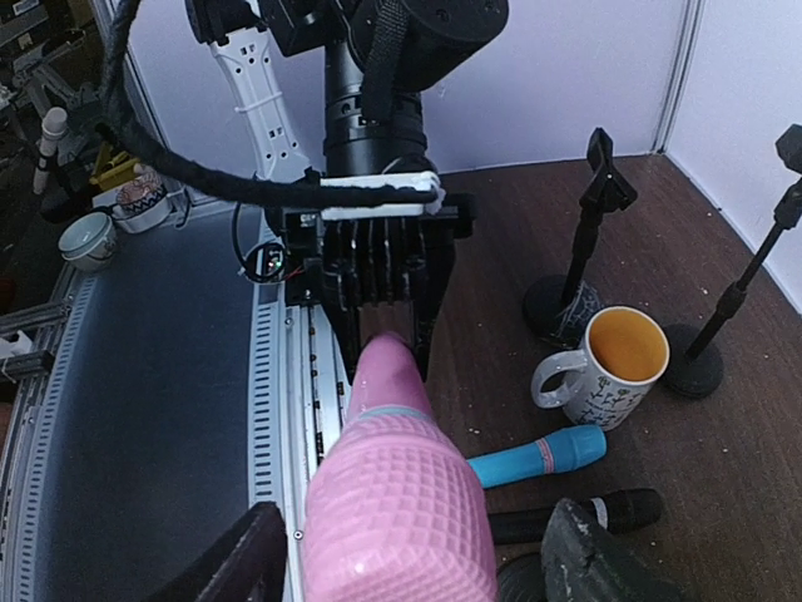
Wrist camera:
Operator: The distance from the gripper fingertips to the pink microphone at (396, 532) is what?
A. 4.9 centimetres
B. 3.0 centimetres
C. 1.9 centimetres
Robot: B.
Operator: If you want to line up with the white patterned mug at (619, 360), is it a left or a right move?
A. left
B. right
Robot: B.
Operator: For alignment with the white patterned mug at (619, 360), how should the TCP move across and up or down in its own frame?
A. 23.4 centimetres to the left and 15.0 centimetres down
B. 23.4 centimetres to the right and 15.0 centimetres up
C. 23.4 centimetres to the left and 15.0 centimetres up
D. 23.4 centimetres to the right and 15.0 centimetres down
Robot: D.
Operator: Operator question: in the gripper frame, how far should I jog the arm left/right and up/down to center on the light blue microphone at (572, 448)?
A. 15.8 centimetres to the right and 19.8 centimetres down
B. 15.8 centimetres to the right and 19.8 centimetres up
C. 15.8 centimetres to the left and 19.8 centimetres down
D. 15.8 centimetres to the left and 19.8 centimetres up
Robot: A.
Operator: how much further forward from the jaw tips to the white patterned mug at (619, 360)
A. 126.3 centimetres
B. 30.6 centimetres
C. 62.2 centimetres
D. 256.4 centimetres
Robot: B.
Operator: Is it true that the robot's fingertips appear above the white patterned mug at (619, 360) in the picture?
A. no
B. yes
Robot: A.
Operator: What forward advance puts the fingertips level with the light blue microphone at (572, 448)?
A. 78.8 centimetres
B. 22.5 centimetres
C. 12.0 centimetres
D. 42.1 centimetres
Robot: B.
